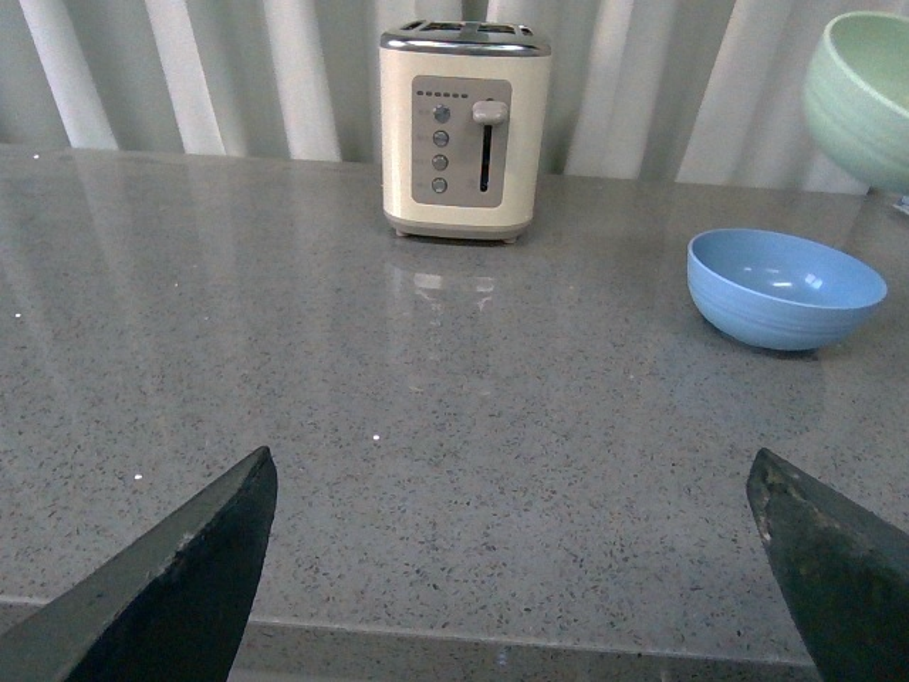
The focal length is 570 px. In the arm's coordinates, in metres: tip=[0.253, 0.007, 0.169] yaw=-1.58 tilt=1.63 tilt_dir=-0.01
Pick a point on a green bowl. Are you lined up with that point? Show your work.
Green bowl: at (857, 84)
Where the gripper would land if it went straight down: below the picture
Error right in the picture ≈ 0.195 m
Error up in the picture ≈ 0.234 m
Picture right, in the arm's axes = (cos(yaw), sin(yaw)) = (cos(-1.58), sin(-1.58)) = (-0.009, -1.000)
Picture up, in the arm's axes = (-sin(yaw), cos(yaw)) = (1.000, -0.009)
Move = error right × picture right + error up × picture up = 0.195 × (-0.009, -1.000) + 0.234 × (1.000, -0.009) = (0.232, -0.197) m
New position = tip + move = (0.253, 0.007) + (0.232, -0.197) = (0.485, -0.190) m
Distance to move = √(0.232² + (-0.197)²) = 0.304 m
Lined up (within 0.02 m)? 0.304 ≥ 0.02, so no
